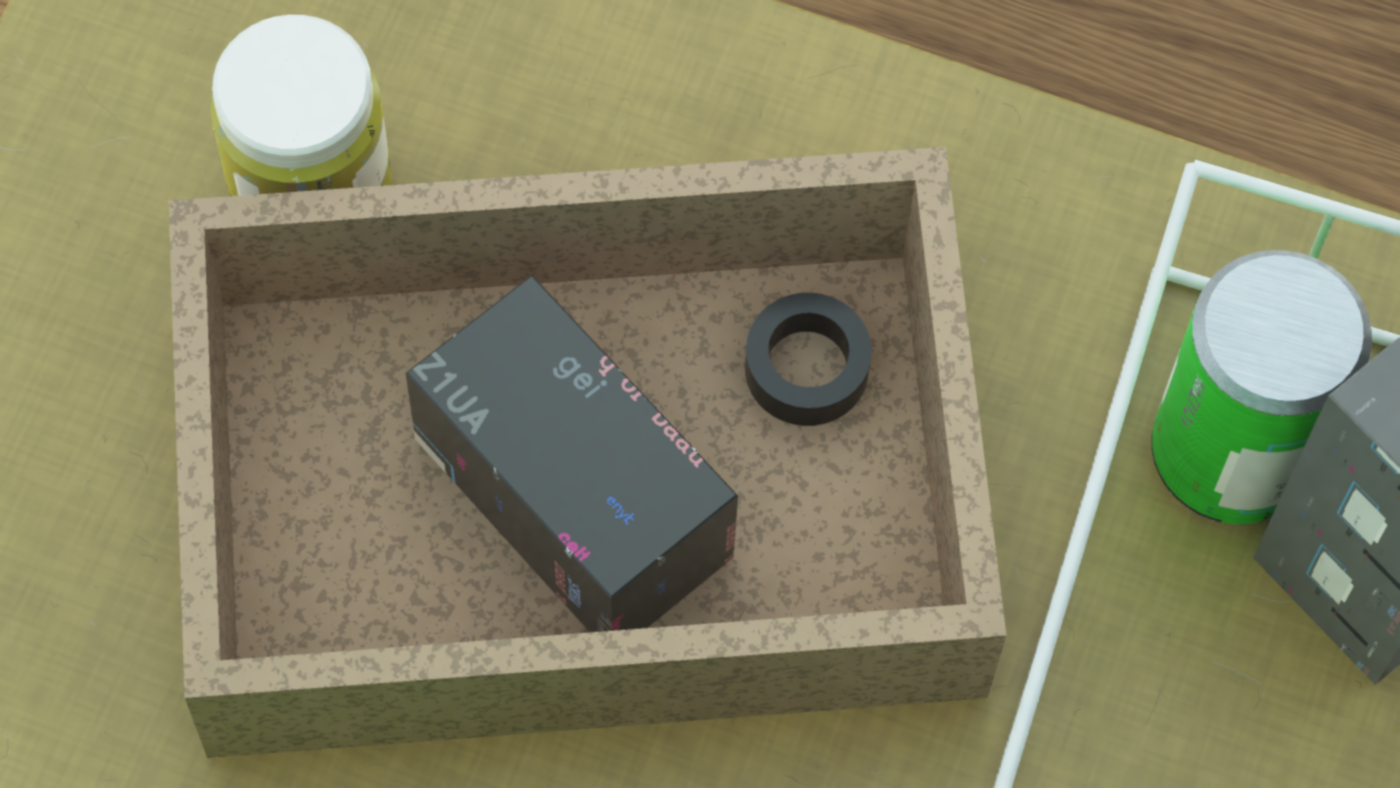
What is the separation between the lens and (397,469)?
142.1cm

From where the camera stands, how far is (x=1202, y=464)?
1.377m

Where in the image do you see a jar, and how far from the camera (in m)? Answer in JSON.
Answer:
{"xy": [298, 110], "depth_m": 1.378}

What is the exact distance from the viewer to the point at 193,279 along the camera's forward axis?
1.372m

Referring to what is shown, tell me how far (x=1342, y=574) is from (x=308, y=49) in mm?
441

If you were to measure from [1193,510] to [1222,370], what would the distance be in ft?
0.383

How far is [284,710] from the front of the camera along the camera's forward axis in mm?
1332

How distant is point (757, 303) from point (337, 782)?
256mm

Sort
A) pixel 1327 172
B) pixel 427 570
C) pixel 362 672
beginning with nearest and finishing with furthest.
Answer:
pixel 362 672
pixel 427 570
pixel 1327 172

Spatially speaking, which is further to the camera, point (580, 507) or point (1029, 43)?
point (1029, 43)

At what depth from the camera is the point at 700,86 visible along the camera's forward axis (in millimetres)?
1491

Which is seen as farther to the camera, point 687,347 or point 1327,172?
point 1327,172

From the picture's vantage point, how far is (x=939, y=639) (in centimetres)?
132.2

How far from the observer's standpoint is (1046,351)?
1448 mm

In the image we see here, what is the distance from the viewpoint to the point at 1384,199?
221.5cm

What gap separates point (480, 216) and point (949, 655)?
248 millimetres

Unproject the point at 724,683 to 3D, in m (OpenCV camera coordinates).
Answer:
(0.009, 0.108, 1.347)

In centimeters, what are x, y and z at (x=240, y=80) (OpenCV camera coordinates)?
(-17.6, -12.0, 138.2)
